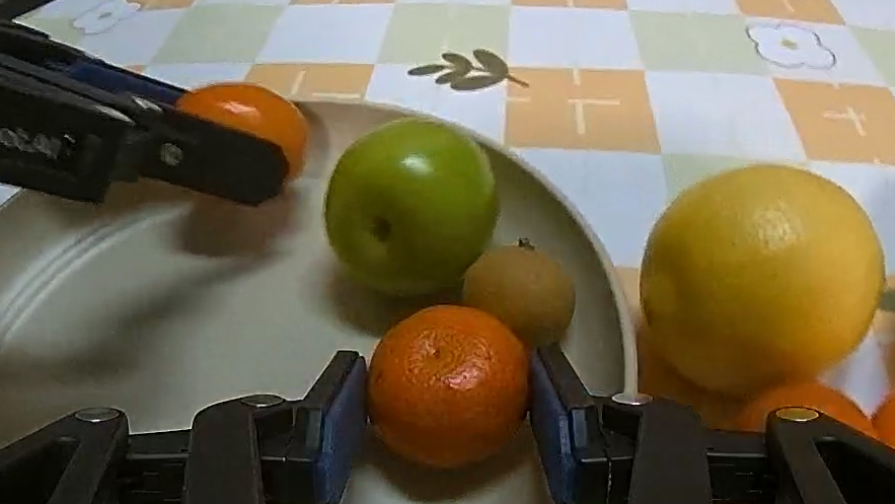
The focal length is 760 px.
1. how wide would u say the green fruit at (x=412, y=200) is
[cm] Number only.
4.3
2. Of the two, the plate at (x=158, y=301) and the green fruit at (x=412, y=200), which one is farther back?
plate
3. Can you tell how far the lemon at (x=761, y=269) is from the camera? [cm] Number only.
15.2
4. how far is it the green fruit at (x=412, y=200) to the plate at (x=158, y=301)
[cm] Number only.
8.9
